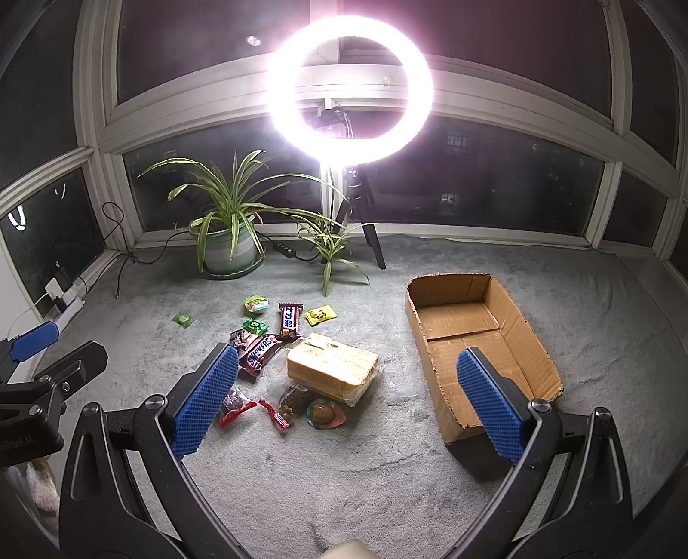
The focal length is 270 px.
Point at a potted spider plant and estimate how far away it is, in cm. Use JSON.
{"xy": [220, 243], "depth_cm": 47.9}
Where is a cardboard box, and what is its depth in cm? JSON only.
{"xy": [455, 313], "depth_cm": 42.9}
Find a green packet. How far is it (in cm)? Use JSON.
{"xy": [182, 319], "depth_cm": 42.7}
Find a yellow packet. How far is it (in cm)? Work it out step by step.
Position in the image: (318, 315)
Opposite edges: (307, 319), (333, 309)
Size in pixels = sqrt((333 - 307)^2 + (319 - 309)^2) = 28 px
True size ≈ 4.8 cm
Distance from the camera = focal length * true size / size in pixels = 270 * 4.8 / 28 = 46.3 cm
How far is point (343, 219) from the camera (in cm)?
51.3
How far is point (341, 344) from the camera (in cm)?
35.9
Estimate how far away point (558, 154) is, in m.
0.509
